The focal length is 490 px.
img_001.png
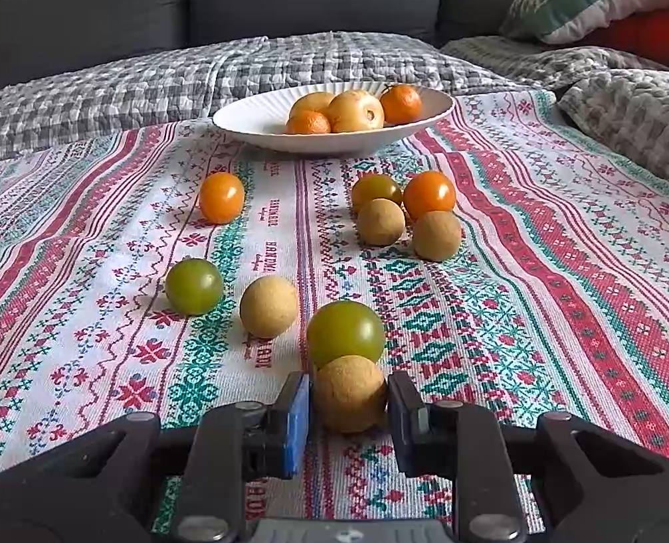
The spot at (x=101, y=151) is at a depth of 19.7 in.
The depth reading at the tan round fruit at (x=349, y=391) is 5.5 in.
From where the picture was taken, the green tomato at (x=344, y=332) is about 6.9 in away.
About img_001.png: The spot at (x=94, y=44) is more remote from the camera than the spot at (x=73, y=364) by 31.1 in.
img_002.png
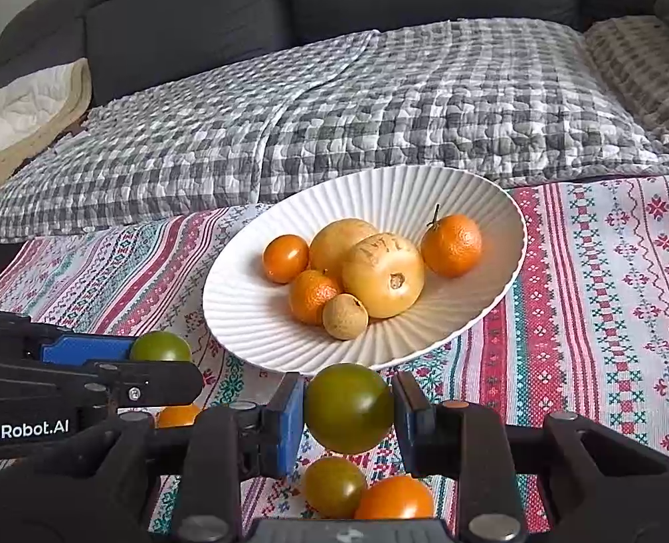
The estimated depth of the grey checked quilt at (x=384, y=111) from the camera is 18.1 in.
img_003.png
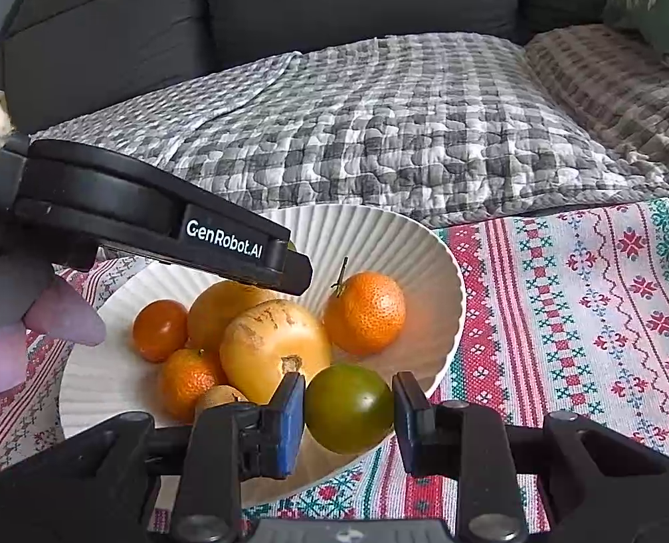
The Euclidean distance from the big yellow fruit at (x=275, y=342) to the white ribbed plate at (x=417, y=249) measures 3.7 in.
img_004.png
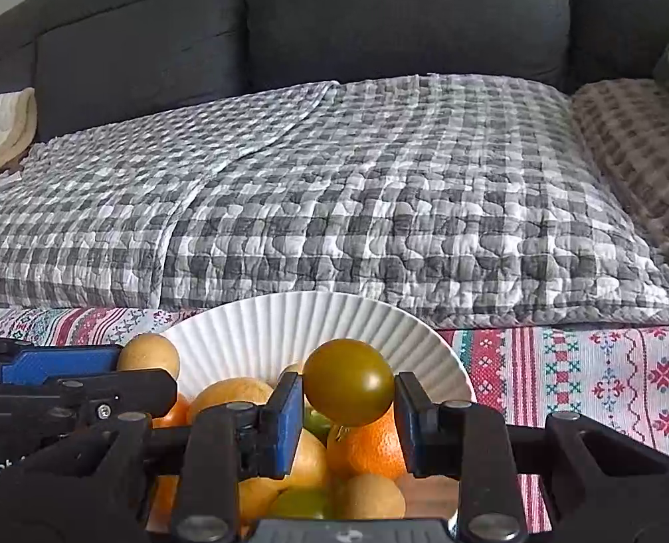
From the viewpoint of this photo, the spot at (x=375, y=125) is 22.0 in away.
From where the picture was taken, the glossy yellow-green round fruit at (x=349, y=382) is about 5.4 in away.
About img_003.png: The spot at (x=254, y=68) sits 29.7 in from the camera.
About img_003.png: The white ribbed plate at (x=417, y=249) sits 10.2 in from the camera.
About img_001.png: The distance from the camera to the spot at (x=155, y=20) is 38.8 in.
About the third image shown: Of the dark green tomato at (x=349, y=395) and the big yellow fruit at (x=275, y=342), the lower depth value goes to the dark green tomato.
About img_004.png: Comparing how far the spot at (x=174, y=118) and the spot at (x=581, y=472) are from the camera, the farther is the spot at (x=174, y=118).
